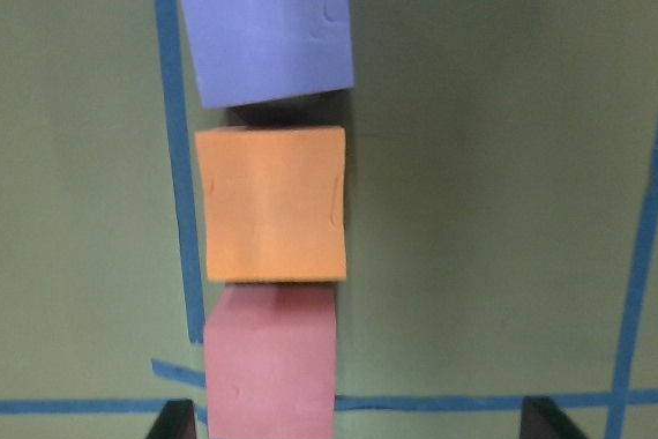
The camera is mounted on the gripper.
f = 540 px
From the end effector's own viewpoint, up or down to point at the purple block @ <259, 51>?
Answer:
Up.
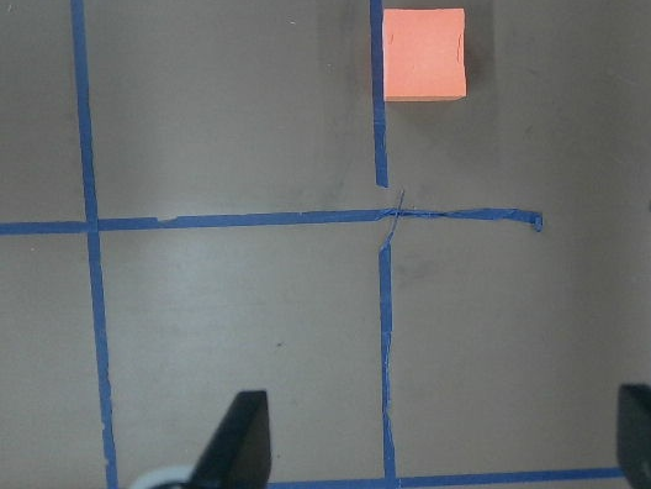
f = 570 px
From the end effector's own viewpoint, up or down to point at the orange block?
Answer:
Up.
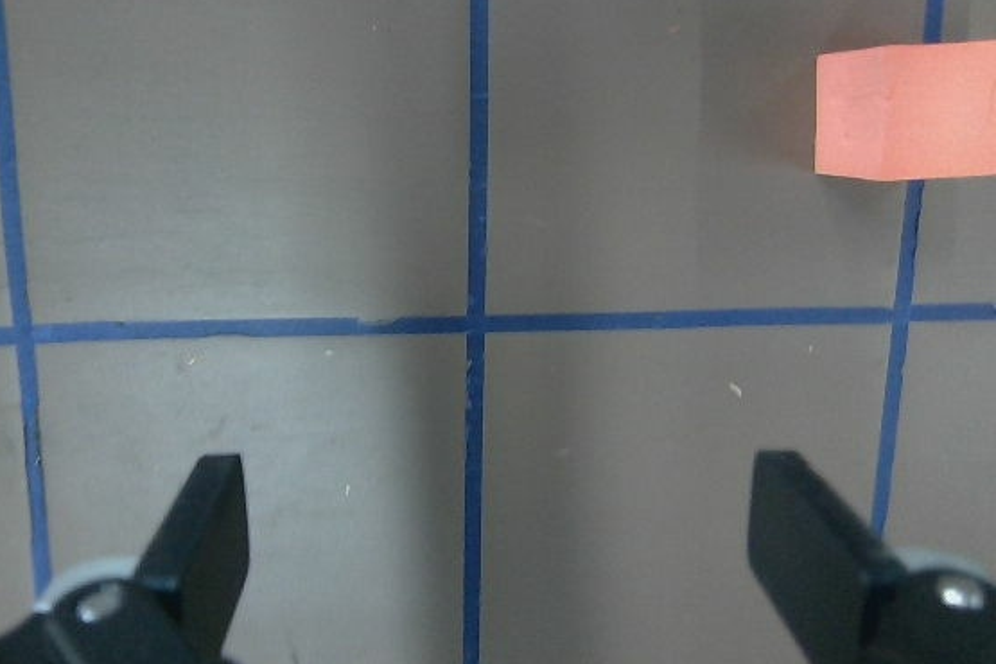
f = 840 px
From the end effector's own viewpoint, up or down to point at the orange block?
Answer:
Up.
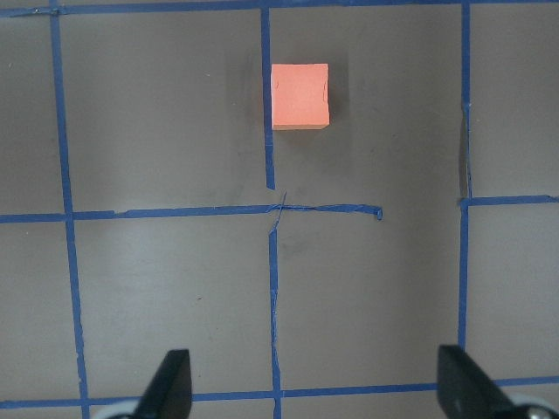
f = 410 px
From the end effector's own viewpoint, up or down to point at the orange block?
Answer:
Up.
